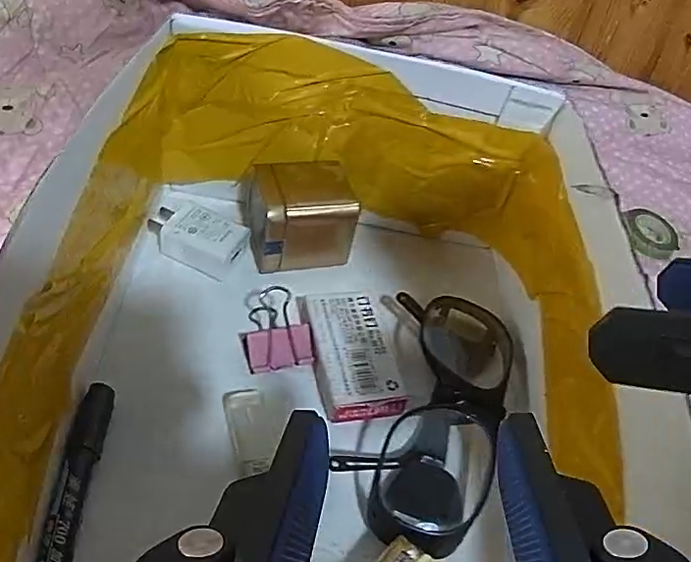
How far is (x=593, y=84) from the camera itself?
0.534 meters

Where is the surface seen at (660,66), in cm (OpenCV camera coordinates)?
(32.5, -22.7, 54.1)

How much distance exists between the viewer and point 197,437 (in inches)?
10.42

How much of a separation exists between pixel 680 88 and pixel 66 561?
668mm

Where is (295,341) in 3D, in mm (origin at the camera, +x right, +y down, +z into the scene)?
(-25, 30, 300)

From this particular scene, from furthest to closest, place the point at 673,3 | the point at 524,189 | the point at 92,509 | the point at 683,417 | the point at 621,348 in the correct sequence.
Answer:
1. the point at 673,3
2. the point at 524,189
3. the point at 92,509
4. the point at 683,417
5. the point at 621,348

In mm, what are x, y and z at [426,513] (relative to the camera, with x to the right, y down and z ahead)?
(34, 103, 252)

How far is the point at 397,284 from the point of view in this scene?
13.89 inches

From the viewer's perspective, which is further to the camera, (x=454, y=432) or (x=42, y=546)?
(x=454, y=432)

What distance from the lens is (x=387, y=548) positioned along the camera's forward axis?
0.737ft

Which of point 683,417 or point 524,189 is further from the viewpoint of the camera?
point 524,189

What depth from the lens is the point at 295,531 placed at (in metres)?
0.091

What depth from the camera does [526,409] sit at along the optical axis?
0.298m

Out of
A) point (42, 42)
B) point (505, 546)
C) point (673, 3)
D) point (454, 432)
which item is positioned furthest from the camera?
point (673, 3)

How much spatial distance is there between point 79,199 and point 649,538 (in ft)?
0.739

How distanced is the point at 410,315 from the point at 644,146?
1.128 ft

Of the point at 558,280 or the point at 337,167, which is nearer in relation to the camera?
the point at 558,280

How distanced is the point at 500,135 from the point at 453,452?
0.578 ft

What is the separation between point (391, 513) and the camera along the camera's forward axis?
24.7 cm

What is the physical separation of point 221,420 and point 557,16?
486mm

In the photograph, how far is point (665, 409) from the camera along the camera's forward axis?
0.589ft

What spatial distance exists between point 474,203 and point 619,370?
0.798ft

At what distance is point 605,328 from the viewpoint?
5.30 inches
